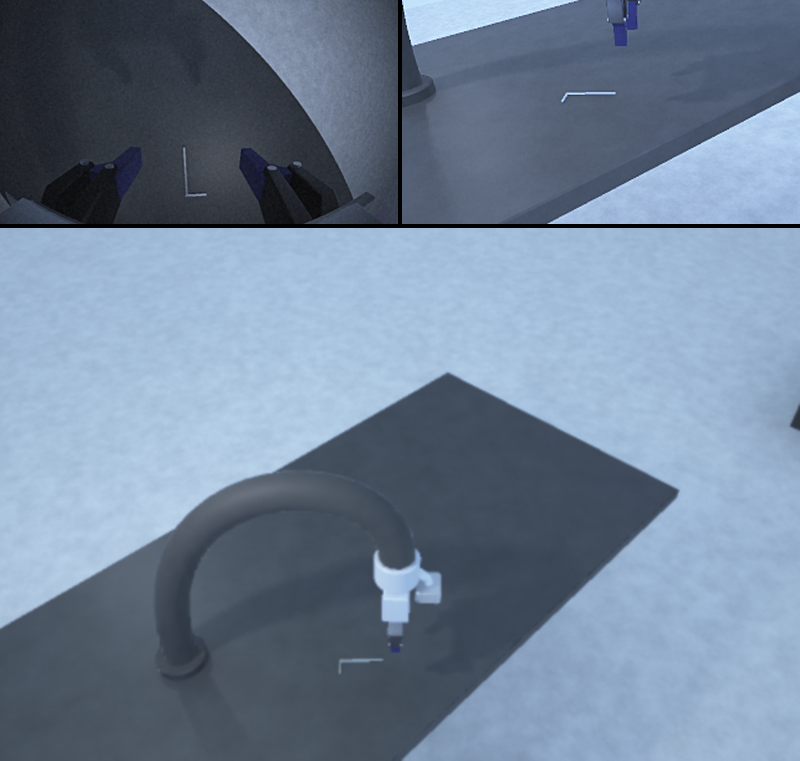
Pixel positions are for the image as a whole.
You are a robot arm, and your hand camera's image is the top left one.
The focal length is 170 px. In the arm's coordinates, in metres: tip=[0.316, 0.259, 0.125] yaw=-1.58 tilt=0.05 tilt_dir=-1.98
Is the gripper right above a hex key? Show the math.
Hex key: pixel (186, 178)
Where the gripper would land: (187, 125)
Gap right in the image ≈ -0.001 m
Gap up in the image ≈ -0.071 m
Image right, in the arm's axes = (cos(yaw), sin(yaw)) = (cos(-1.58), sin(-1.58)) = (-0.009, -1.000)
Image up, in the arm's axes = (-sin(yaw), cos(yaw)) = (1.000, -0.009)
Move = gap right · image right + gap up · image up = -0.001 · (-0.009, -1.000) + (-0.071) · (1.000, -0.009) = (-0.071, 0.002) m
New position = tip + move = (0.316, 0.259) + (-0.071, 0.002) = (0.245, 0.261) m
Length of the move = √((-0.071)² + 0.002²) = 0.071 m
Lined up (within 0.02 m)? 0.071 ≥ 0.02, so no
